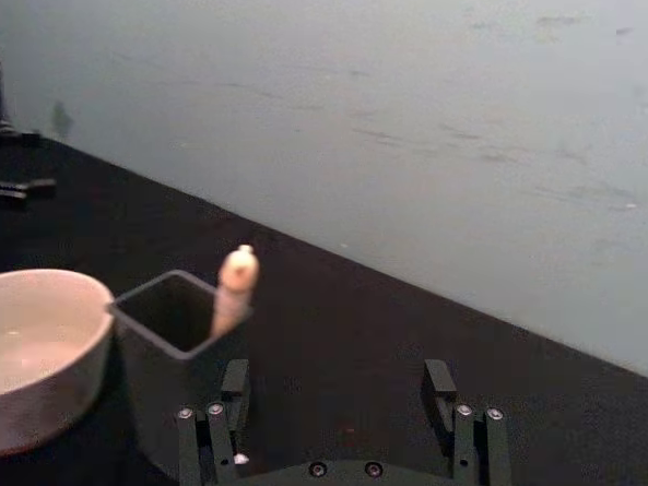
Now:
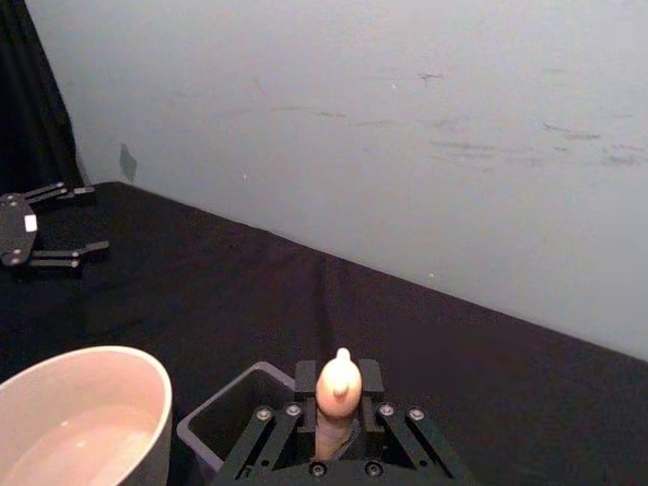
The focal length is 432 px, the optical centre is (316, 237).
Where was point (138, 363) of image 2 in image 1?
[84, 286]
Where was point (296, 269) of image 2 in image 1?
[227, 231]
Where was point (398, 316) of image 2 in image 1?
[313, 273]
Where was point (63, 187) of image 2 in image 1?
[8, 126]
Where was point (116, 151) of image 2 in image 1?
[49, 107]
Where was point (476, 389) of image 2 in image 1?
[370, 329]
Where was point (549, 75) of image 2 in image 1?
[445, 85]
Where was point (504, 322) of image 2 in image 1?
[398, 284]
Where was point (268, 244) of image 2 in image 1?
[202, 208]
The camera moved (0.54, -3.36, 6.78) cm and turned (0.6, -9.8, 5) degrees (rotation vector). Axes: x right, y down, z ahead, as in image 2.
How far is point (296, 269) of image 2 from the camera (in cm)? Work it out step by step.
Match in image 1: (227, 231)
Lens distortion: small
With the camera's turn undone = (227, 231) rotated by (-0.6, 9.8, -5) degrees = (302, 240)
Disparity in y = 240 - 269 = -29 px
Pixels from centre = 240 - 237 = 3 px
Depth = (focal length × move down - pixels from centre × move ahead) / disparity = (432 × (-3.36) - 3 × 6.78) / (-29) = (-1451.52 - 20.34) / (-29) = -1471.86 / (-29) = 50.8 cm
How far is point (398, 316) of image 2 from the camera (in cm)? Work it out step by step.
Match in image 1: (313, 273)
Lens distortion: small
With the camera's turn undone = (313, 273) rotated by (-0.6, 9.8, -5) degrees = (391, 275)
Disparity in y = 275 - 316 = -41 px
Pixels from centre = 275 - 237 = 38 px
Depth = (focal length × move down - pixels from centre × move ahead) / disparity = (432 × (-3.36) - 38 × 6.78) / (-41) = (-1451.52 - 257.64) / (-41) = -1709.16 / (-41) = 41.7 cm
